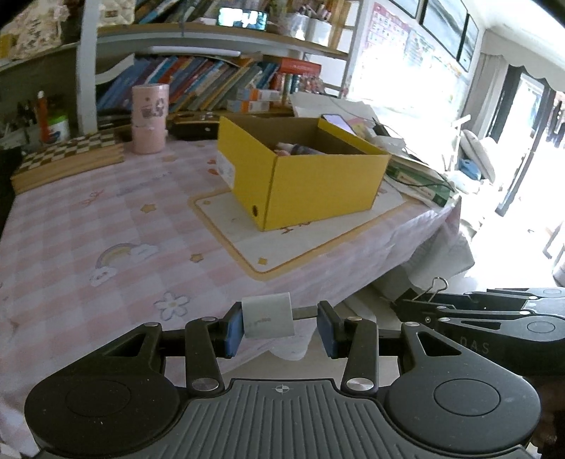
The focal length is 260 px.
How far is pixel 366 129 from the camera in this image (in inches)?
30.59

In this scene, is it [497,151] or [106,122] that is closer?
[106,122]

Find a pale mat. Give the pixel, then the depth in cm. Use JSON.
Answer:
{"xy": [233, 226], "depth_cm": 38.2}

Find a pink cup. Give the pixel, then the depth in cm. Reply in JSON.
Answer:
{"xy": [150, 118], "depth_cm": 48.6}

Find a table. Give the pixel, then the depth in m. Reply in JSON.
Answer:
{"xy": [106, 226], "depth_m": 0.329}

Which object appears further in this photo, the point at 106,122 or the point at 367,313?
the point at 367,313

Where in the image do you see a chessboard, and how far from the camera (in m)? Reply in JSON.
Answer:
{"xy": [67, 155], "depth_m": 0.398}

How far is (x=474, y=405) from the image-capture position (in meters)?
0.042

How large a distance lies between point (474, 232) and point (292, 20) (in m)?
1.498

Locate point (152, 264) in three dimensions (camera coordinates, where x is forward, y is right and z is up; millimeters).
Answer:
(296, -162, -26)

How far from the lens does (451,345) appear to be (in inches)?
2.80

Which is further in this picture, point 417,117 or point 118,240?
point 417,117

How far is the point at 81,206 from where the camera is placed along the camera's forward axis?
1.157ft

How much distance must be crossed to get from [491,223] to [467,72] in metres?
1.967

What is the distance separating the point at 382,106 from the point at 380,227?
155.3 centimetres

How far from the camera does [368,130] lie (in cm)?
76.7

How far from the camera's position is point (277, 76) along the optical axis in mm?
836

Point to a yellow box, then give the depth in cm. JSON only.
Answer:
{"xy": [318, 184], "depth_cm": 37.5}

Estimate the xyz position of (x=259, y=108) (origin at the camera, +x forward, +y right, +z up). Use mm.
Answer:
(828, -84, 466)

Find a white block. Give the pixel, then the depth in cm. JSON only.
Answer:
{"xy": [268, 315], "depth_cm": 13.5}

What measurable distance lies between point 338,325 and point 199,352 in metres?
0.057

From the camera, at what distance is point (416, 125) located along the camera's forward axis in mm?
1844

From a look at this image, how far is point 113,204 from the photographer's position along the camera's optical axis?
37.3 centimetres
